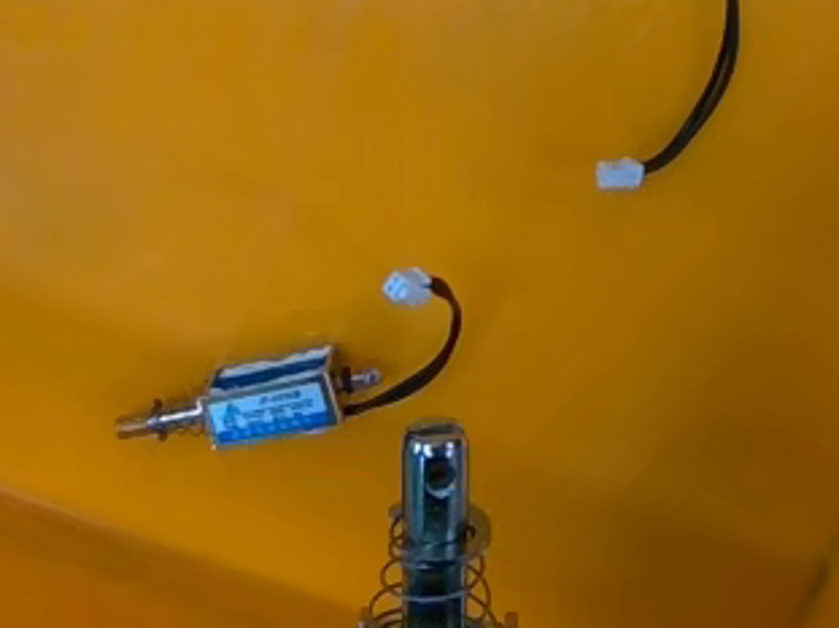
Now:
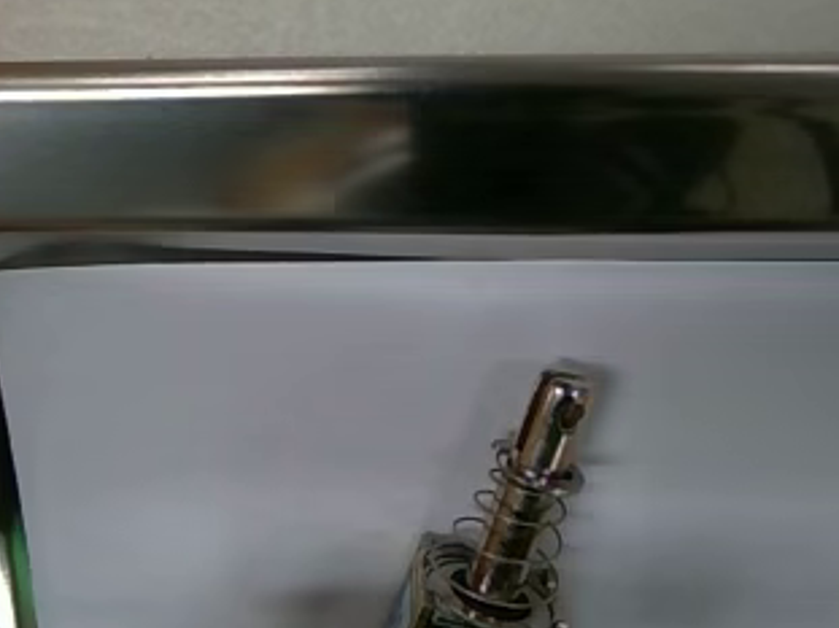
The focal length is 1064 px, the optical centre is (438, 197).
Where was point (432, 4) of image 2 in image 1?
out of view
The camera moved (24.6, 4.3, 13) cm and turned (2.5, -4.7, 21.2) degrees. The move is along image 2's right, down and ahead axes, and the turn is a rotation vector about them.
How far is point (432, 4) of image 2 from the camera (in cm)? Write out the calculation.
Same point in image 1: out of view, so can't triangulate
Depth by eye ≈ 10.0 cm
